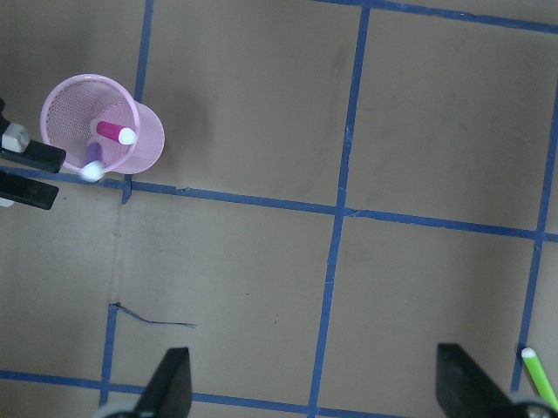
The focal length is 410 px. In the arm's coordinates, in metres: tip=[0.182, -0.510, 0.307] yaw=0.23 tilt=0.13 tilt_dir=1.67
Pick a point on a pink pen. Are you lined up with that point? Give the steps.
Pink pen: pixel (120, 134)
Going straight down, the gripper lands at: (288, 263)
Offset right in the image ≈ -0.144 m
Offset up in the image ≈ 0.128 m
Image right, in the arm's axes = (cos(yaw), sin(yaw)) = (cos(0.23), sin(0.23)) = (0.974, 0.228)
Image up, in the arm's axes = (-sin(yaw), cos(yaw)) = (-0.228, 0.974)
Move = offset right × image right + offset up × image up = -0.144 × (0.974, 0.228) + 0.128 × (-0.228, 0.974) = (-0.169, 0.092) m
New position = tip + move = (0.182, -0.510) + (-0.169, 0.092) = (0.013, -0.418) m
Length of the move = √((-0.169)² + 0.092²) = 0.192 m
Lined up (within 0.02 m)? 0.192 ≥ 0.02, so no
